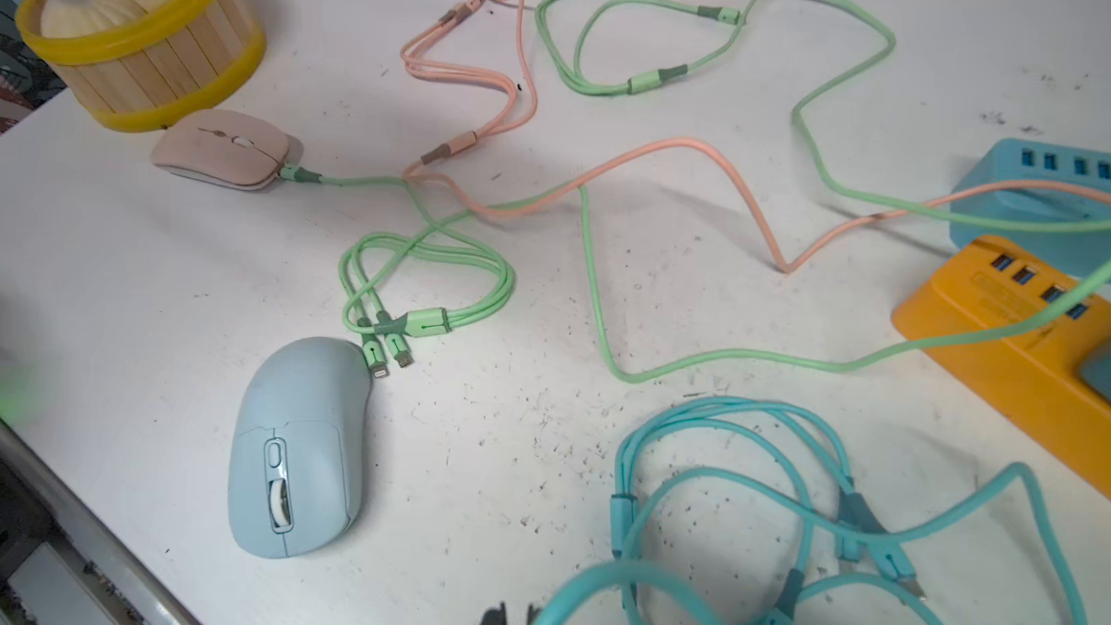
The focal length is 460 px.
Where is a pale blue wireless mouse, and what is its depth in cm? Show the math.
Pixel: (297, 448)
Edge pixels: (290, 556), (306, 338)
Size in the image = sqrt((306 - 290)^2 + (556 - 338)^2) = 219 px
True size ≈ 10.1 cm
Depth = focal length * true size / size in the image = 460 * 10.1 / 219 = 21.2 cm
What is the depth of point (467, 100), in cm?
35.5
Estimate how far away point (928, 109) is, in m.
0.300
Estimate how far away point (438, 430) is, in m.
0.239
